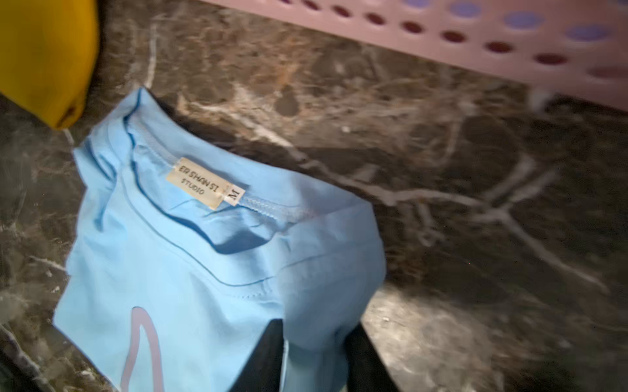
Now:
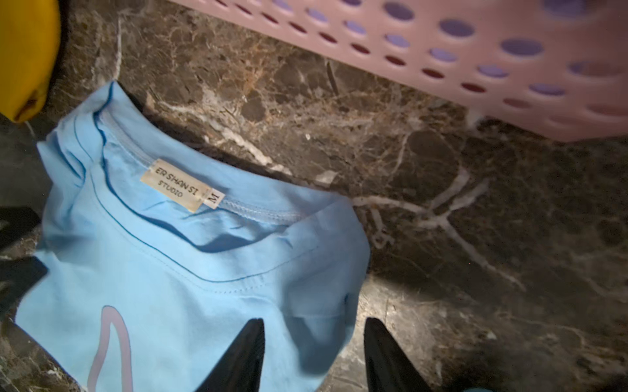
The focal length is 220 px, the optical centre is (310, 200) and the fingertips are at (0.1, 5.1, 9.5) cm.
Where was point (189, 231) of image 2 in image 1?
[210, 229]
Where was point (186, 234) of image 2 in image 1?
[207, 233]
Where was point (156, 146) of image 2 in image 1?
[181, 146]
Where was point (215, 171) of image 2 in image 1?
[236, 166]
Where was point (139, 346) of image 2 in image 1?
[167, 348]
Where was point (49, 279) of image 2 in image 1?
[83, 281]
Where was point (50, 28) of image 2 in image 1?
[89, 38]
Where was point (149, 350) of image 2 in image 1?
[177, 352]
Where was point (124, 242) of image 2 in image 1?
[152, 242]
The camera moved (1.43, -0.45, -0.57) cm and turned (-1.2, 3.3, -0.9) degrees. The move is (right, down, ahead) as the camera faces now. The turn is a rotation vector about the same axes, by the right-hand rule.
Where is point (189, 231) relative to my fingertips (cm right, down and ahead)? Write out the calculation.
Match in image 1: (210, 229)
Lens distortion: small
Without the rotation = (210, 229) rotated by (1.2, -3.3, 0.9) degrees = (194, 223)
Disparity in y = 223 − 231 = -8 px, too small to triangulate
Depth by eye ≈ 13.4 cm
Right of the camera ≈ -7.4 cm
Down from the camera ≈ 1.7 cm
Offset = (right, down, depth) − fingertips = (-7.4, 1.7, 13.4) − (0.1, 5.1, 9.5) = (-7.5, -3.4, 3.9) cm
Would the fingertips close on that exact spot? no
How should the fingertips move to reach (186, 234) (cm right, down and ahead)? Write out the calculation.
Match in image 1: (207, 233)
Lens distortion: small
Without the rotation = (207, 233) rotated by (1.2, -3.3, 0.9) degrees = (191, 227)
Disparity in y = 227 − 234 = -7 px, too small to triangulate
Depth by eye ≈ 13.4 cm
Right of the camera ≈ -7.6 cm
Down from the camera ≈ 1.9 cm
Offset = (right, down, depth) − fingertips = (-7.6, 1.9, 13.4) − (0.1, 5.1, 9.5) = (-7.7, -3.2, 3.9) cm
Would the fingertips close on that exact spot? no
